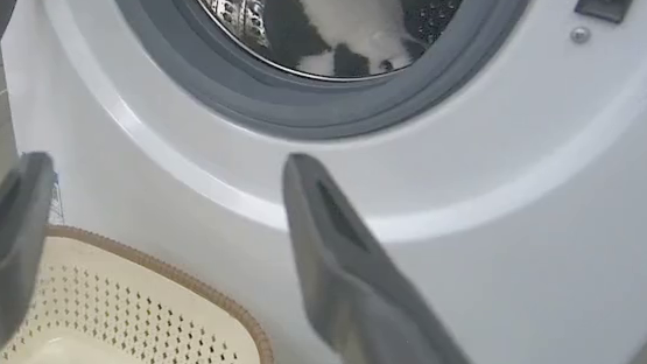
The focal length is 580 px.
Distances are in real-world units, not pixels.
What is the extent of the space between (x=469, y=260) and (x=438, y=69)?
131mm

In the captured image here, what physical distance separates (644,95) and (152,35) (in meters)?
0.35

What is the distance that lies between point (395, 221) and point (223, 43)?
0.751ft

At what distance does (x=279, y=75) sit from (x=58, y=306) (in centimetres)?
36.0

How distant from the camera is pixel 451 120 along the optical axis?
40.1cm

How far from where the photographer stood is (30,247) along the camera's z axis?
84mm

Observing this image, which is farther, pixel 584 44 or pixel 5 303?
pixel 584 44

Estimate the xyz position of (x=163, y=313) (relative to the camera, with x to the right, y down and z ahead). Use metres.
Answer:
(-0.160, 0.136, 0.575)

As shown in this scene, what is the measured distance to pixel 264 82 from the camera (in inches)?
19.65

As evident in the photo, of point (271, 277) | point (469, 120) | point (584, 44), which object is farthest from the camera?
point (271, 277)

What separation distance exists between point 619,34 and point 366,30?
31.5 cm

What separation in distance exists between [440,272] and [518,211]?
77mm

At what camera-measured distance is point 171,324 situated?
0.58 metres

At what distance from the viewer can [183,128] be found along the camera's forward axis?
516mm

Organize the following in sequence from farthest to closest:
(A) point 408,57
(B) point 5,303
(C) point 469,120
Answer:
(A) point 408,57 → (C) point 469,120 → (B) point 5,303

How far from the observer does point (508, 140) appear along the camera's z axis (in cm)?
38.9

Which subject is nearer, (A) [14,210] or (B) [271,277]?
(A) [14,210]

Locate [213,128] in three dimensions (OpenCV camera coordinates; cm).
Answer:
(-9.4, -4.6, 49.9)

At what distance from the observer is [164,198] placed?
55.4 centimetres

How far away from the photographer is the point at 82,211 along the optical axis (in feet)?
2.11

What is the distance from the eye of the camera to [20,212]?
3.25 inches

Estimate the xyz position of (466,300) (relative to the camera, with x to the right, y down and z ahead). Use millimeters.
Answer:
(94, 81, 443)
